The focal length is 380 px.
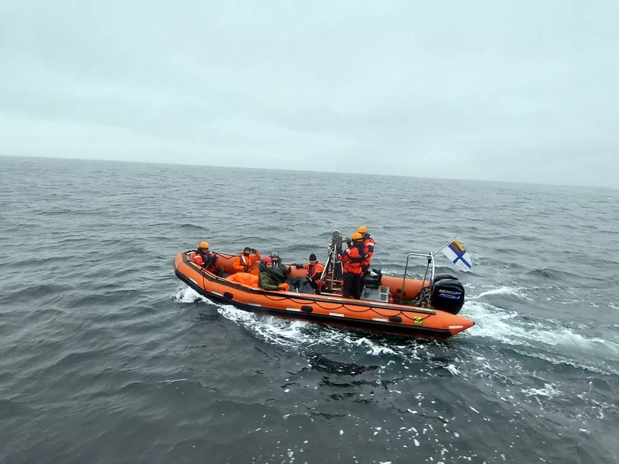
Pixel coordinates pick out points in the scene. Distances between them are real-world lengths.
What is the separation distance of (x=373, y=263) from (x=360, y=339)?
6.31 metres

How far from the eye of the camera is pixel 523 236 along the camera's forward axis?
2264 centimetres

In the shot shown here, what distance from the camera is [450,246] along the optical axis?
9251mm

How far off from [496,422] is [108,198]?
34.7 m

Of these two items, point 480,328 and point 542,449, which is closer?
point 542,449

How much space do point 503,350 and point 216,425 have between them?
6.45 metres

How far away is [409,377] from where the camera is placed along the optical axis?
25.1ft

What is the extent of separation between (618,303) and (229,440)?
12417mm

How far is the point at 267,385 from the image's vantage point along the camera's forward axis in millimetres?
7263

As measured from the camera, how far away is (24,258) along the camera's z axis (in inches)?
558

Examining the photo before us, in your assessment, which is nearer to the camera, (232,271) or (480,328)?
(480,328)

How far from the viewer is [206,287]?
1051 cm

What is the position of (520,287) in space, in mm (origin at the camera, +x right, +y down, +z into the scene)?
(7297, 1932, 12620)

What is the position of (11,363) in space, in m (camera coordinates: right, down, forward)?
(-5.80, 2.58, 7.69)

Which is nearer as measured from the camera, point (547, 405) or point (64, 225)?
point (547, 405)

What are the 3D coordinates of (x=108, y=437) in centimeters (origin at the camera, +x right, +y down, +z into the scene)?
(-306, 315, 593)

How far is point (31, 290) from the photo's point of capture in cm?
1115

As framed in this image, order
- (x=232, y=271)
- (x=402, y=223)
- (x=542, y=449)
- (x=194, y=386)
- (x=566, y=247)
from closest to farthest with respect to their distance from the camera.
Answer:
(x=542, y=449), (x=194, y=386), (x=232, y=271), (x=566, y=247), (x=402, y=223)

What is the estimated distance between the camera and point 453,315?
8740mm

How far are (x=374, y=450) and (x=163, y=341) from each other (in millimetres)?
5348

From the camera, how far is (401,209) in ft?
119

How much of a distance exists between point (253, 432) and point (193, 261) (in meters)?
6.44

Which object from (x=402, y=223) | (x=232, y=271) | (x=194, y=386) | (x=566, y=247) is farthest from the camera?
(x=402, y=223)
